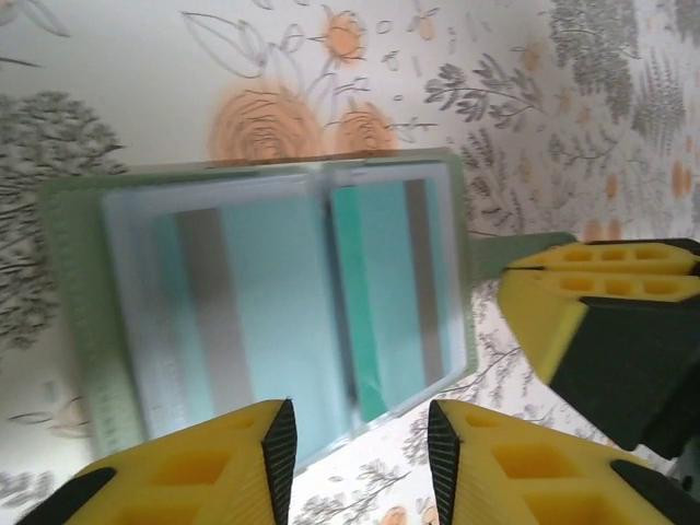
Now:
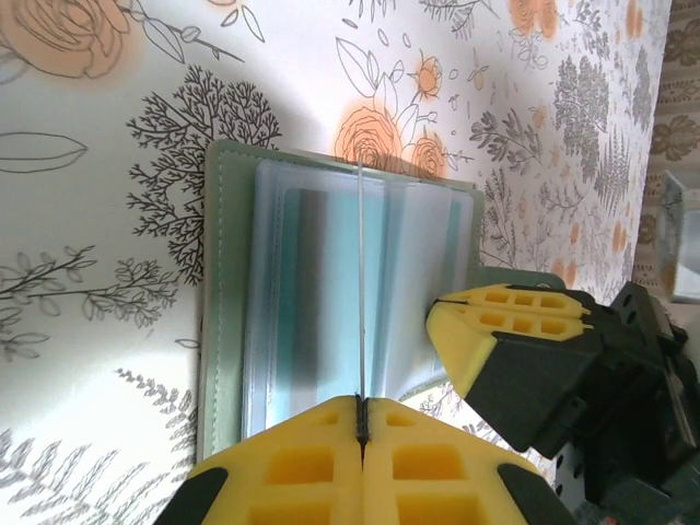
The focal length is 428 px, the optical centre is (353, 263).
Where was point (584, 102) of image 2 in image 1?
[598, 27]
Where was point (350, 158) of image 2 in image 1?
[239, 156]
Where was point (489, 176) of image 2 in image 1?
[465, 141]
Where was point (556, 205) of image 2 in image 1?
[576, 157]
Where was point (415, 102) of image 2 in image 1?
[328, 71]
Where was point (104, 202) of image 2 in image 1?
out of view
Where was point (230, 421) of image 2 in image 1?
hidden
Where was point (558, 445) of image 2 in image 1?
moved
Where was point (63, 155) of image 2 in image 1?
out of view
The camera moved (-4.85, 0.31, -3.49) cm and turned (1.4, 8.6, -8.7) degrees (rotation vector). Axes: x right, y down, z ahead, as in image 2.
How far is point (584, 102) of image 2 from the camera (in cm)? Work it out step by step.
Same point in image 1: (598, 27)
Lens distortion: small
Corrected for the turn = (598, 27) rotated by (-1.4, -8.6, 8.7) degrees = (545, 89)
Disparity in x = 545 - 584 = -39 px
Pixels from centre = 545 - 353 = 192 px
Depth = (focal length · move right - pixels from centre · move ahead) / disparity = (428 · (-4.85) - 192 · (-3.49)) / (-39) = (-2075.8 - (-670.08)) / (-39) = -1405.72 / (-39) = 36.0 cm
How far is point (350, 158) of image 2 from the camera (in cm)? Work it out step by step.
Same point in image 1: (239, 156)
Lens distortion: small
Corrected for the turn = (239, 156) rotated by (-1.4, -8.6, 8.7) degrees = (186, 140)
Disparity in x = 186 - 350 = -164 px
Pixels from centre = 186 - 353 = -167 px
Depth = (focal length · move right - pixels from centre · move ahead) / disparity = (428 · (-4.85) - (-167) · (-3.49)) / (-164) = (-2075.8 - 582.83) / (-164) = -2658.63 / (-164) = 16.2 cm
